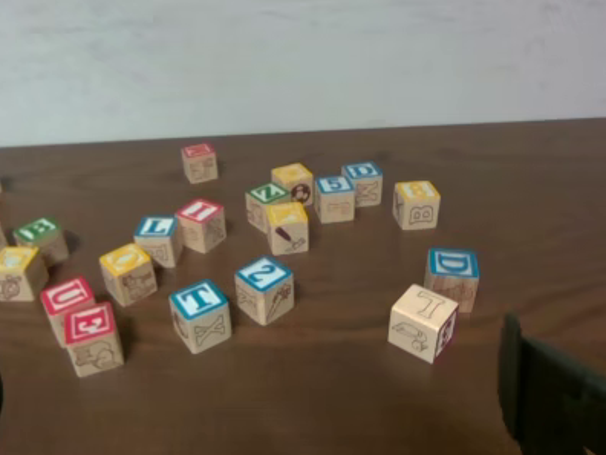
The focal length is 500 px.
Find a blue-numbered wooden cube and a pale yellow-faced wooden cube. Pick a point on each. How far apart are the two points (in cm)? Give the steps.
Blue-numbered wooden cube: at (453, 264), depth ≈ 33.2 cm
Pale yellow-faced wooden cube: at (17, 270), depth ≈ 36.5 cm
Offset in the image plane ≈ 30.8 cm
Depth offset = 36.5 - 33.2 = 3.3 cm
Straight-line distance = √(offset in the image plane² + depth offset²) = √(30.8² + 3.3²) = 31.0 cm
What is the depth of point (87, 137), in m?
0.636
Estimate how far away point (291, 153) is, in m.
0.568
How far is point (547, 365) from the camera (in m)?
0.085
